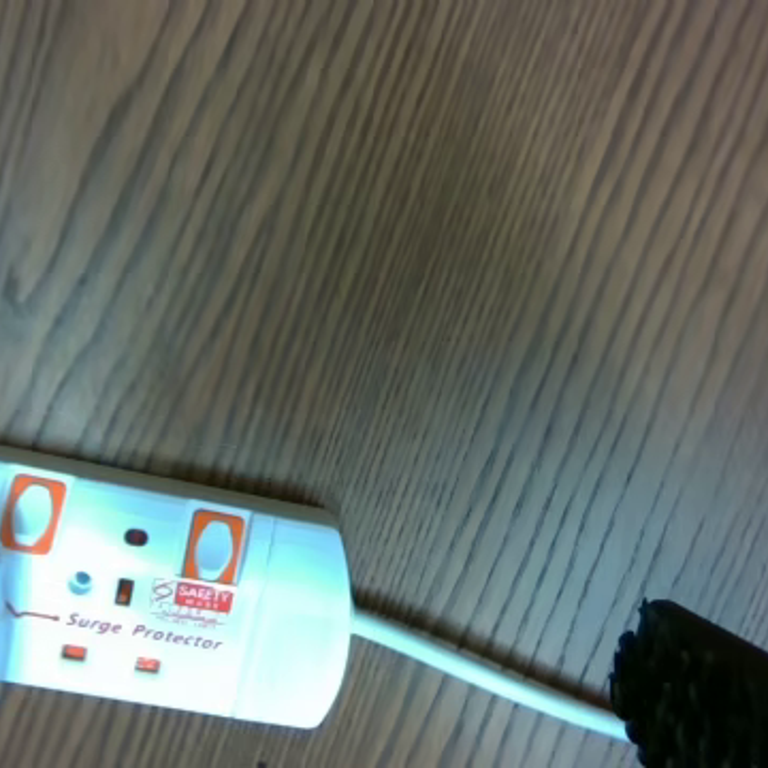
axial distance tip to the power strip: 9.0 centimeters
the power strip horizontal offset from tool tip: Left: 4.9 centimeters
